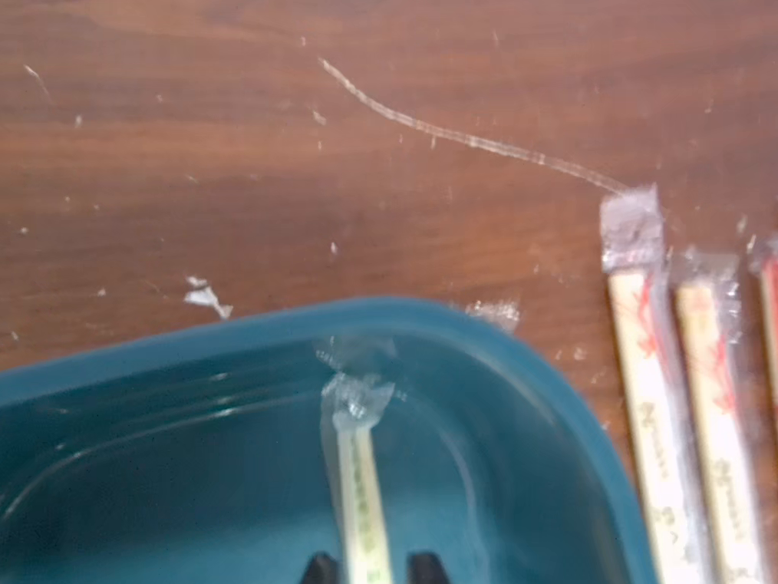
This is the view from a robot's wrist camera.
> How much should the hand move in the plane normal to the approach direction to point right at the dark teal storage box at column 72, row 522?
Shift 0.080 metres to the left and 0.033 metres down.
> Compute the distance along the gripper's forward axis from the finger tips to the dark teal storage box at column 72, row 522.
I'd say 0.034 metres.
